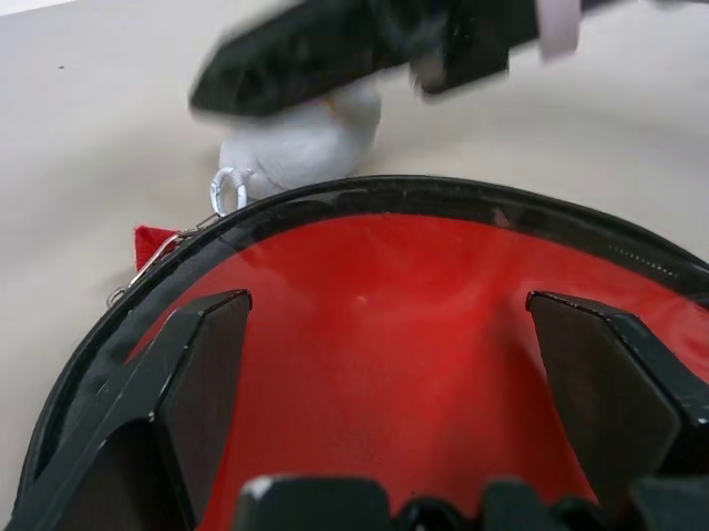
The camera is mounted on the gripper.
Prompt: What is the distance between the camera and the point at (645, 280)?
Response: Around 12 cm.

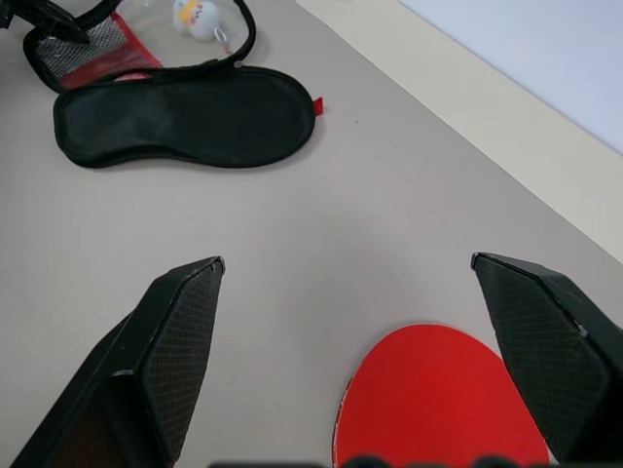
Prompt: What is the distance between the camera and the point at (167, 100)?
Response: Around 41 cm.

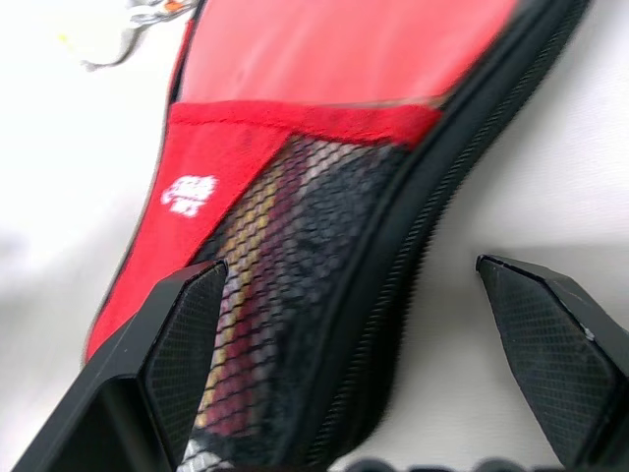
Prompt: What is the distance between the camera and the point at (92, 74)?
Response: Around 28 cm.

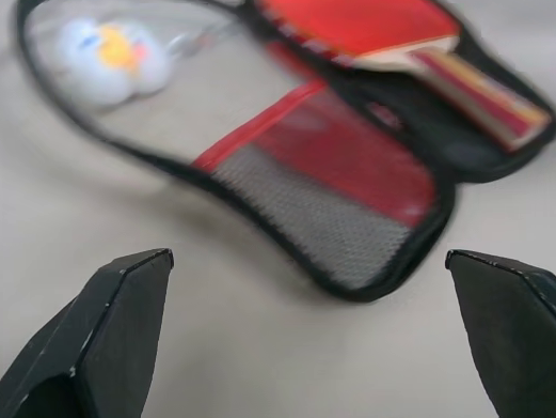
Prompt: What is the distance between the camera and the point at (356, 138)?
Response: Around 26 cm.

